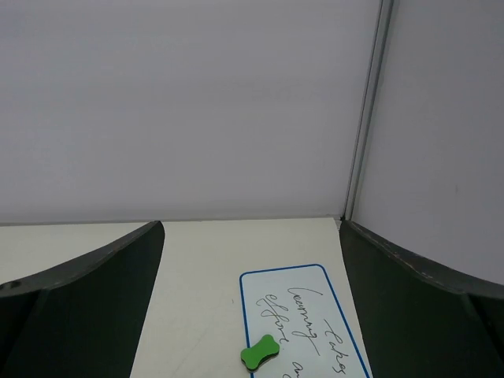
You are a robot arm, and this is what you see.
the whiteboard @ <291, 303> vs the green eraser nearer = The green eraser
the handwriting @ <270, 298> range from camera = 700 mm
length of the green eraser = 72 mm
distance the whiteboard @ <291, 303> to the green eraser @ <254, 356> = 151 mm
